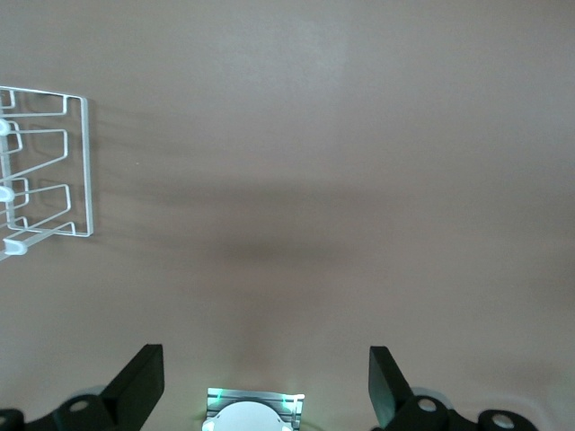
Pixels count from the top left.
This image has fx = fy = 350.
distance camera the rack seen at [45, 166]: 56.0 centimeters
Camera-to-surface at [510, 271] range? 62.5 centimeters
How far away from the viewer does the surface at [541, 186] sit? 57.7 centimeters
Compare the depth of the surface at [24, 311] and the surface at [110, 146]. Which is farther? the surface at [24, 311]
